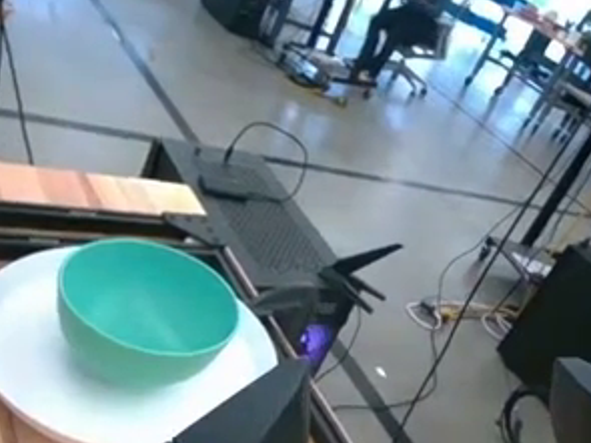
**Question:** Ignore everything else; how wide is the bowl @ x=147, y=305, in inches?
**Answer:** About 5.7 in, judging by the image.

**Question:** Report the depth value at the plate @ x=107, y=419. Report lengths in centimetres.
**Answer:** Maybe 50.0 cm.

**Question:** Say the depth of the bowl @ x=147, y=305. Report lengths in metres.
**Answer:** 0.602 m from the camera.

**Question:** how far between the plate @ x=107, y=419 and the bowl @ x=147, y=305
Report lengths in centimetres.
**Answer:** It comes to 13.2 cm.

